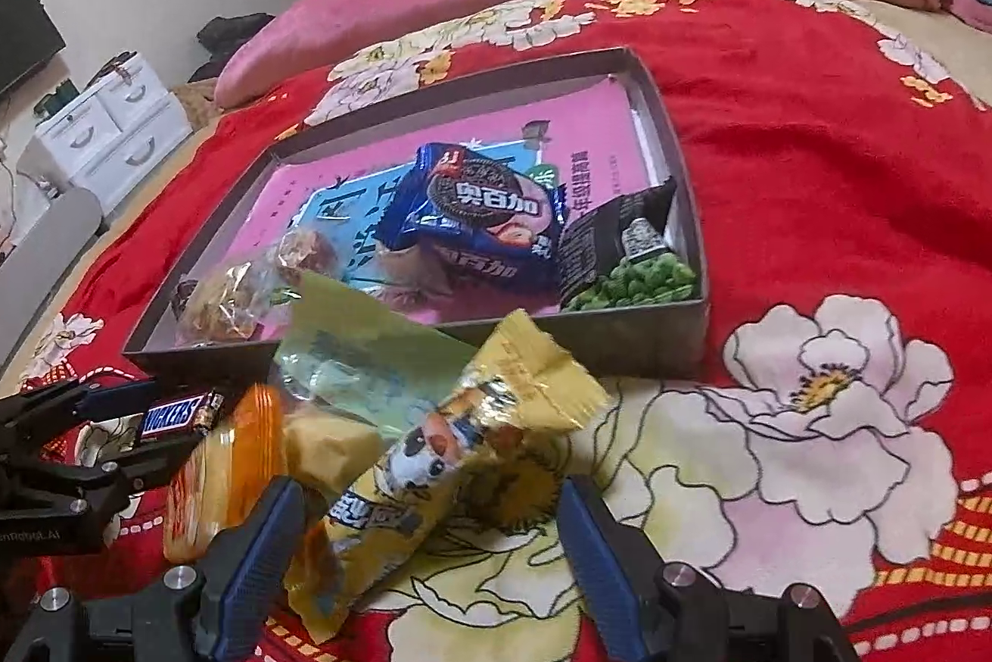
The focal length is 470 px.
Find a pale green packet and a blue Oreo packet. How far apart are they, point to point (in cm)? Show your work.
Pale green packet: pixel (377, 366), depth ≈ 15.9 cm
Blue Oreo packet: pixel (486, 219), depth ≈ 16.7 cm
Difference in the image plane ≈ 6.7 cm
Depth difference = 16.7 - 15.9 = 0.8 cm
Distance = √(difference in the image plane² + depth difference²) = √(6.7² + 0.8²) = 6.7 cm
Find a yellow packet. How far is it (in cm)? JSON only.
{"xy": [520, 386], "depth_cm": 12.2}
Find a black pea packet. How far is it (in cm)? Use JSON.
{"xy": [595, 246], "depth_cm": 14.7}
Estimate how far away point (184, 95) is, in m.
1.437
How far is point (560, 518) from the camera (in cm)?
11.3
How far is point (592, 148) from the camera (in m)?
0.221
